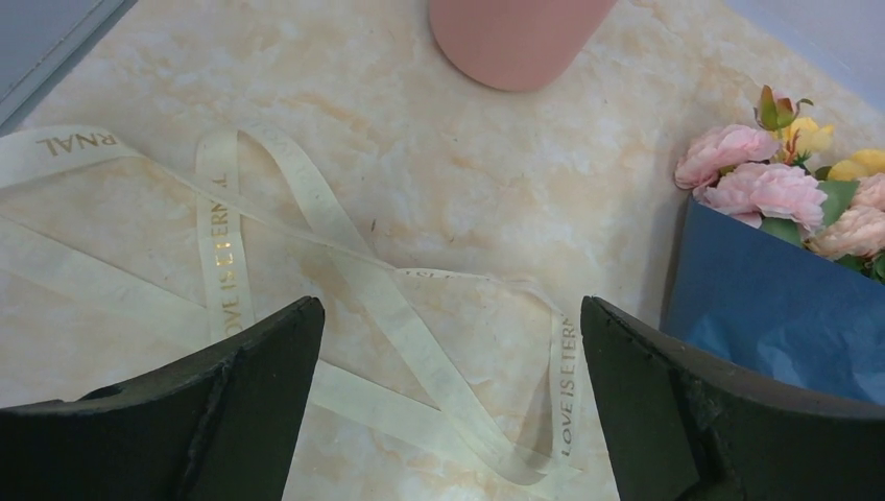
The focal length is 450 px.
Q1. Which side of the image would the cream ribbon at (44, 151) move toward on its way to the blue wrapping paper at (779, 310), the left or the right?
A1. right

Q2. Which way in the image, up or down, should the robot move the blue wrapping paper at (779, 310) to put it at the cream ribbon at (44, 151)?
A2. up

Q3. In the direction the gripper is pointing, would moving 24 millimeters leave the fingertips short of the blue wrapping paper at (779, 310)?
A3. Yes

